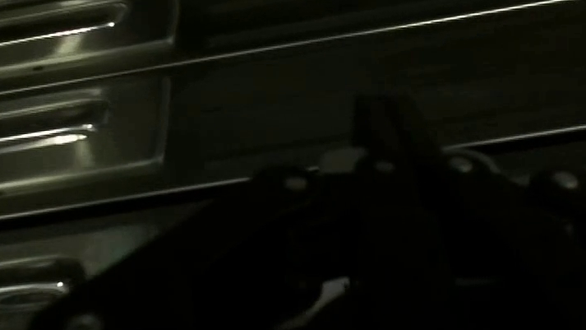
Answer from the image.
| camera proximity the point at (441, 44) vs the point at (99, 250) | the point at (99, 250) |
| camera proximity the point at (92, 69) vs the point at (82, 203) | the point at (82, 203) |
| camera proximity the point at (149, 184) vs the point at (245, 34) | the point at (149, 184) |
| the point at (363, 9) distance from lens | 259 mm |
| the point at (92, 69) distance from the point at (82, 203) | 76 mm |
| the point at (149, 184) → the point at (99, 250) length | 27 mm |
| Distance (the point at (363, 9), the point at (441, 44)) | 41 mm |
